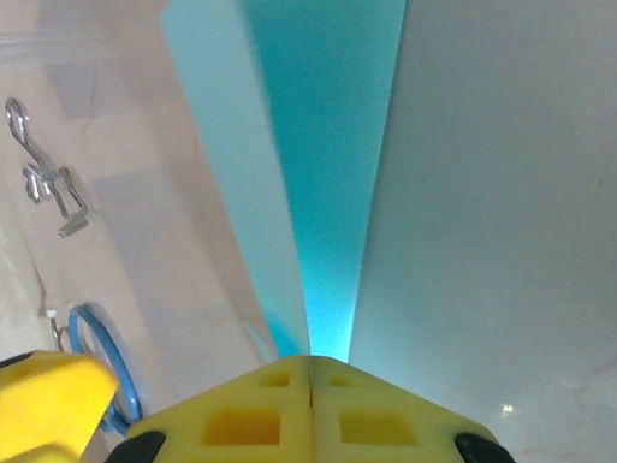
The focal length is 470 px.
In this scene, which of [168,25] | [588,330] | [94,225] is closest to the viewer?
[588,330]

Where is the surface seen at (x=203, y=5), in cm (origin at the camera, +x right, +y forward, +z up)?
(-3.7, 16.2, 8.0)

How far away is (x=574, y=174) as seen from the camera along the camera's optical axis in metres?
0.090

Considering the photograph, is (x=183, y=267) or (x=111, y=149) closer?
(x=183, y=267)

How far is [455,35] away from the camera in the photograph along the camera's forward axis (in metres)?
0.098

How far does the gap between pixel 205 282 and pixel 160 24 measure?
0.390 ft

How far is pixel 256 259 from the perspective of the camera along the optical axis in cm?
18.9

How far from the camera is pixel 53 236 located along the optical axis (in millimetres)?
486

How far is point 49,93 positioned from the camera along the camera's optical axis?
0.338 meters

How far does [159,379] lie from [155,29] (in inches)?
9.93

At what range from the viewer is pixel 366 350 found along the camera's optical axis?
0.154 meters

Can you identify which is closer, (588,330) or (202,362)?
(588,330)

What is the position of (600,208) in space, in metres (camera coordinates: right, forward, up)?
(0.055, 0.088, 0.004)

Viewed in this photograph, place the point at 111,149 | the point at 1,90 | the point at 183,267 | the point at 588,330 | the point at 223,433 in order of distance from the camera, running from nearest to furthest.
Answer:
the point at 223,433
the point at 588,330
the point at 183,267
the point at 111,149
the point at 1,90

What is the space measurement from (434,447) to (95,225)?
34.2 cm

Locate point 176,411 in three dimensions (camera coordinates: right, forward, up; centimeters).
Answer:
(-2.0, 7.0, -2.7)

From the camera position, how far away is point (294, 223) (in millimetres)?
162

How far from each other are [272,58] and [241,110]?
0.027 metres

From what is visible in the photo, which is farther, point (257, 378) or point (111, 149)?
point (111, 149)

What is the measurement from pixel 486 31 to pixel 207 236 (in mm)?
154

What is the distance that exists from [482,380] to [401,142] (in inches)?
2.53

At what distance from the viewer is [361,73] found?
4.73 inches

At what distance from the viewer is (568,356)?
0.103 metres
